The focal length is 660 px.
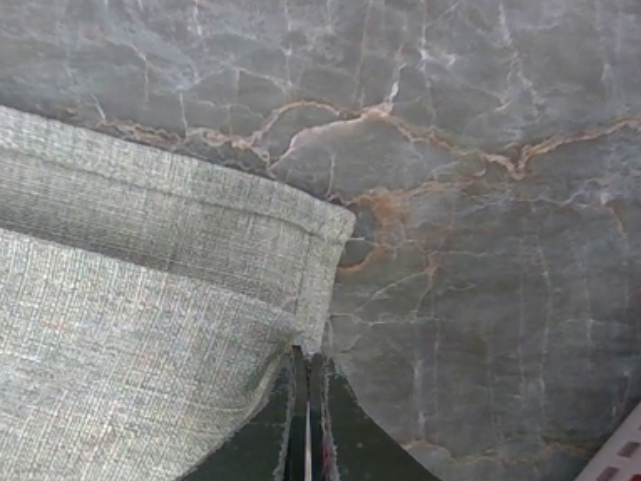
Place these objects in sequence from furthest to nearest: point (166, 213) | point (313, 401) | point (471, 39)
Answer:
point (471, 39) → point (166, 213) → point (313, 401)

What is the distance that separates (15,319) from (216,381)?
49 mm

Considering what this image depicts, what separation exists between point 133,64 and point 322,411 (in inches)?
4.20

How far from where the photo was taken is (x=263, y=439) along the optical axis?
0.304ft

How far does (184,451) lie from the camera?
0.161 m

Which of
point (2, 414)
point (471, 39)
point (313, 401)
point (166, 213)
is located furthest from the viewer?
point (471, 39)

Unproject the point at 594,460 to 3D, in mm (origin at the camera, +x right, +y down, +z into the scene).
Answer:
(87, 69, 203)

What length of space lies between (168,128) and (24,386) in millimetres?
72

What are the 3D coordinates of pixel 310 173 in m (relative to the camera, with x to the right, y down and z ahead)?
(-0.003, -0.018, 0.183)

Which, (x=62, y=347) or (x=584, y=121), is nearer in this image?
(x=62, y=347)

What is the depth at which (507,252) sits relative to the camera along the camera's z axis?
8.01 inches

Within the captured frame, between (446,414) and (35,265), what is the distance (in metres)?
0.124

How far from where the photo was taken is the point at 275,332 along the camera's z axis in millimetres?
167

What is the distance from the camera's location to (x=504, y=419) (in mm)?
204

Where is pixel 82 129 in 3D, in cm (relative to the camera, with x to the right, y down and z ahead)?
(-5.9, -2.7, 16.3)

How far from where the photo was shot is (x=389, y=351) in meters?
0.191

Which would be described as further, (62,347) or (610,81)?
(610,81)

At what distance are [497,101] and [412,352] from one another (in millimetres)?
80

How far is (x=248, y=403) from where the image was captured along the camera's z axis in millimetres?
166

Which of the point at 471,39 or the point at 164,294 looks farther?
the point at 471,39

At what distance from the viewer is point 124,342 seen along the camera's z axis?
155 millimetres

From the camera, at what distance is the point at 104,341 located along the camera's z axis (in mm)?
154

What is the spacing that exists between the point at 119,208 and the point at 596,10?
161 millimetres
